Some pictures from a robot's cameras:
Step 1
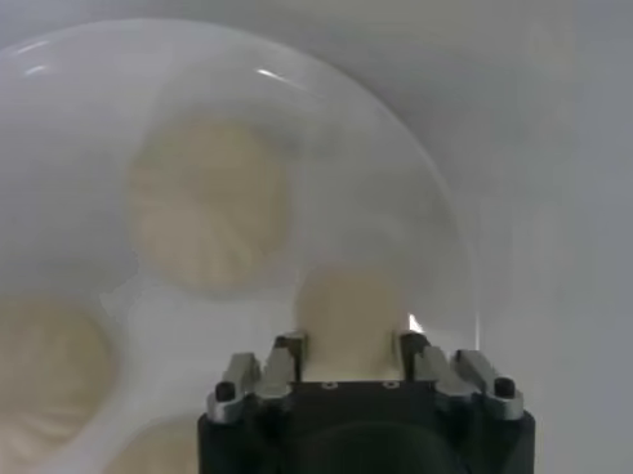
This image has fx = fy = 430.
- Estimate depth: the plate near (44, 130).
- Approx. 0.21 m.
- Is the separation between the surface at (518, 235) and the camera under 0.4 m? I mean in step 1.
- Yes.
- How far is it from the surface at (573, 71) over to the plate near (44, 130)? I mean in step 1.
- Approx. 0.31 m.
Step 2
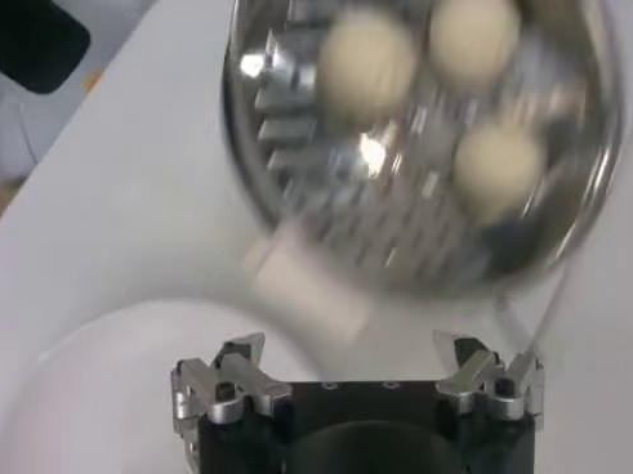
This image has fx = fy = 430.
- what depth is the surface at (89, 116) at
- Approx. 0.43 m.
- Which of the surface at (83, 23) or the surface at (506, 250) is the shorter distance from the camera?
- The surface at (506, 250).
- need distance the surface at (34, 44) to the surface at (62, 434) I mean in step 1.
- Approx. 0.19 m.
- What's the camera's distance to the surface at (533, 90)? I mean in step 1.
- Approx. 0.26 m.
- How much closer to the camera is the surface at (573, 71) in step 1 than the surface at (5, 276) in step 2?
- 0.14 m.
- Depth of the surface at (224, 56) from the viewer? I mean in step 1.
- Approx. 0.22 m.
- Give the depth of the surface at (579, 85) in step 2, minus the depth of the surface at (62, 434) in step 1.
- 0.12 m.
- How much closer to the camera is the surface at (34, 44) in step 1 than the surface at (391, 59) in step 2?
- 0.10 m.
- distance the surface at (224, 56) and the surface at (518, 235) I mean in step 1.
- Approx. 0.20 m.
